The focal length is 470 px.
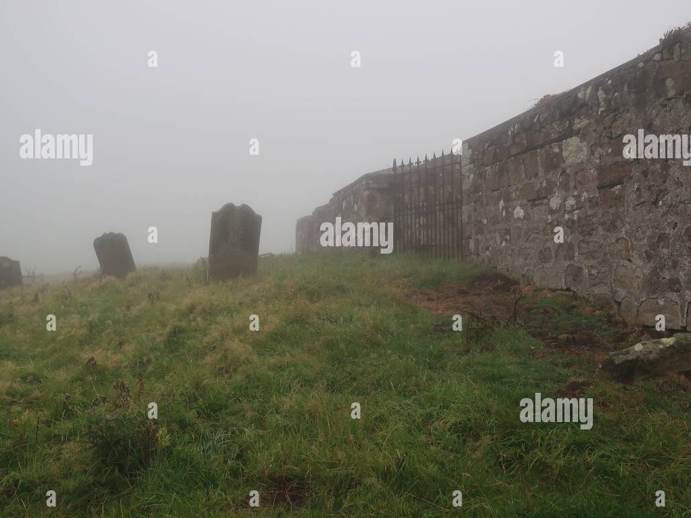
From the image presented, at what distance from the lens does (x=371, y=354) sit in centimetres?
441

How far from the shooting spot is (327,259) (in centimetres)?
999

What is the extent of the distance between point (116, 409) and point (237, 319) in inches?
83.1

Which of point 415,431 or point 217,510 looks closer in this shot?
point 217,510

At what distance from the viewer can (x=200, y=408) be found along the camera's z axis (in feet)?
12.1

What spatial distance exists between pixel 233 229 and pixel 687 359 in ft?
22.6

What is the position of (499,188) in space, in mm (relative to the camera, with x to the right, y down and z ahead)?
(2240, -1028, 6795)

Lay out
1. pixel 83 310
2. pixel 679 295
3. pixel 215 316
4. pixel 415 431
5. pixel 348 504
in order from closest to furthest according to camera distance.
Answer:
pixel 348 504 < pixel 415 431 < pixel 679 295 < pixel 215 316 < pixel 83 310

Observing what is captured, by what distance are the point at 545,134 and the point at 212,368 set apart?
15.5ft

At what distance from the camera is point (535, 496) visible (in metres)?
2.43

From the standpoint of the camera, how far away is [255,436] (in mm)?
3233

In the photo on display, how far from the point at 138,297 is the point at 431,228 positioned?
5505 mm

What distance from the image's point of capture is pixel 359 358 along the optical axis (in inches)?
171

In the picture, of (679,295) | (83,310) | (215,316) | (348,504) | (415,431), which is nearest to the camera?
(348,504)

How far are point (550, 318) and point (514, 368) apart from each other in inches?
55.4

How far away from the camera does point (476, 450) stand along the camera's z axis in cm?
286

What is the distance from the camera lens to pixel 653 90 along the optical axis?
4.25 meters

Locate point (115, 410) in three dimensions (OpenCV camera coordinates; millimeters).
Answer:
(-1666, 1103, 3423)

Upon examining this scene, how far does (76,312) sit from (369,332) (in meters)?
5.13

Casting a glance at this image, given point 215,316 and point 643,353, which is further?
point 215,316

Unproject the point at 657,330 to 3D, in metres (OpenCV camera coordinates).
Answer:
(2.75, 0.63, 4.06)

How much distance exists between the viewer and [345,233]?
11.9 metres

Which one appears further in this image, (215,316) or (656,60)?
(215,316)
